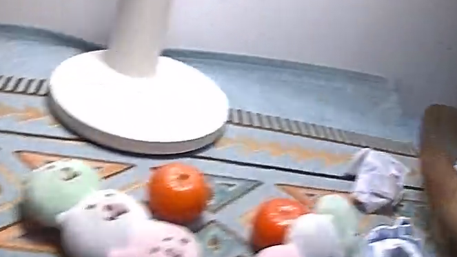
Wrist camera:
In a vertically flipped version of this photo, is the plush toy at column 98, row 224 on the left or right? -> left
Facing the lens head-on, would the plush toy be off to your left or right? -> right
